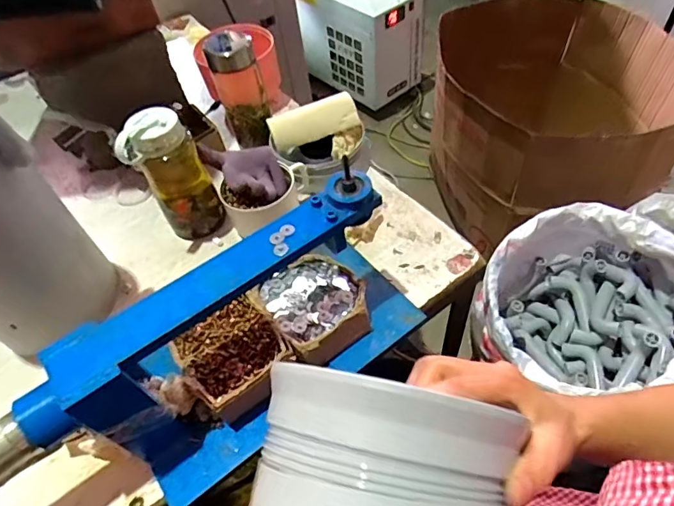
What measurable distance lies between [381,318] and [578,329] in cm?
47.3

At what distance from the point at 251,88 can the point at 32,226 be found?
387mm

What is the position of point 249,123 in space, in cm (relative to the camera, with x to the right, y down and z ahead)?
(-14.8, -22.1, 81.7)

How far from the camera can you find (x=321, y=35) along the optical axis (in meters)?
1.976

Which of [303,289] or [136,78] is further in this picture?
[136,78]

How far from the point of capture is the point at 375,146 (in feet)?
5.983

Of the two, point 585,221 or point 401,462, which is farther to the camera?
point 585,221

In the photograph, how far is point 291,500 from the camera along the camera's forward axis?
238mm

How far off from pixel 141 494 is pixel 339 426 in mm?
384

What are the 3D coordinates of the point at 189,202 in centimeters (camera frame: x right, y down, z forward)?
(-21.4, -7.4, 70.4)

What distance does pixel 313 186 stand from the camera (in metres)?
0.769

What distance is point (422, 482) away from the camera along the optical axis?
228 millimetres

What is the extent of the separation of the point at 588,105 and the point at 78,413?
1.335m

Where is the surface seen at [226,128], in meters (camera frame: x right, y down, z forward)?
(-0.202, -0.230, 0.887)

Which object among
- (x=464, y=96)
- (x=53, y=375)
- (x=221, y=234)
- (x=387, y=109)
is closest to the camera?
(x=53, y=375)

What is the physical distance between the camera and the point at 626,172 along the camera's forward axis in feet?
3.347

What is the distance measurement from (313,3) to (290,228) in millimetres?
1672

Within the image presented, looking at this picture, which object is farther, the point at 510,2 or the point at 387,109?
the point at 387,109

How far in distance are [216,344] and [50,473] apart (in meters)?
0.222

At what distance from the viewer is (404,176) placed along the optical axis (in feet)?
5.803

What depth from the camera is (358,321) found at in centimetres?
56.3

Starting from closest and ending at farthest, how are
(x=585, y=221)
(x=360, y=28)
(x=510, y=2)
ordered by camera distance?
(x=585, y=221)
(x=510, y=2)
(x=360, y=28)

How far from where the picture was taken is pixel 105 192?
0.844 m
